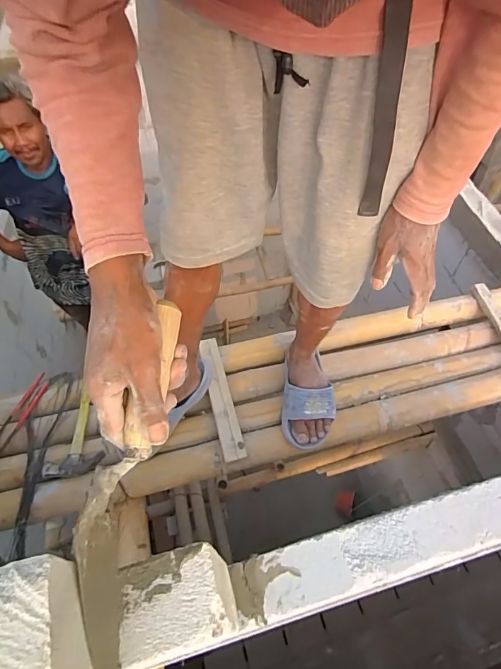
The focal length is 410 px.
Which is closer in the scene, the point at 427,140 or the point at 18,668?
the point at 18,668

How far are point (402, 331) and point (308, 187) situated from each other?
65.5 cm

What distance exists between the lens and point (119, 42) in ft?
1.073

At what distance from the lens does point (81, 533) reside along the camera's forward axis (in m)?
0.311

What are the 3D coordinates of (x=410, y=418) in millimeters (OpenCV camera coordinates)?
(364, 190, 923)

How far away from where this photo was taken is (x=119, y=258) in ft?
1.090

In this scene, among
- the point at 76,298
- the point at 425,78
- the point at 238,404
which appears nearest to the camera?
the point at 425,78

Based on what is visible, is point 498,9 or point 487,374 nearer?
point 498,9

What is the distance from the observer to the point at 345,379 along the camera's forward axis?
97.2 cm

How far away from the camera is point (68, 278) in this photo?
1727 millimetres

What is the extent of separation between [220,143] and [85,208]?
8.86 inches

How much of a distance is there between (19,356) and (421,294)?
2.051m

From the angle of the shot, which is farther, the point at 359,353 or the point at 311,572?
the point at 359,353

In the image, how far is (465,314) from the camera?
42.36 inches

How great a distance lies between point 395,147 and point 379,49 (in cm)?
9.4

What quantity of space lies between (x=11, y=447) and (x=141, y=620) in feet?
2.212

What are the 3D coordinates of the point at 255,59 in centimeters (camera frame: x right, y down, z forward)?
(0.6, -28.6, 42.7)

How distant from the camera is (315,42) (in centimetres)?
37.0

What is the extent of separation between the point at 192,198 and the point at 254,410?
54.8 centimetres

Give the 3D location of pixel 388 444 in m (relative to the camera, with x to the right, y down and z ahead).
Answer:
(0.750, 0.594, 2.207)

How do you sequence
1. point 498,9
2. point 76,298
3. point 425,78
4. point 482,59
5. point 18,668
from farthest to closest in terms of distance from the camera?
1. point 76,298
2. point 425,78
3. point 482,59
4. point 498,9
5. point 18,668

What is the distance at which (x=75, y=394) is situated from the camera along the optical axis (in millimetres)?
952

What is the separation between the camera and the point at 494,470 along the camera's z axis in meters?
1.604
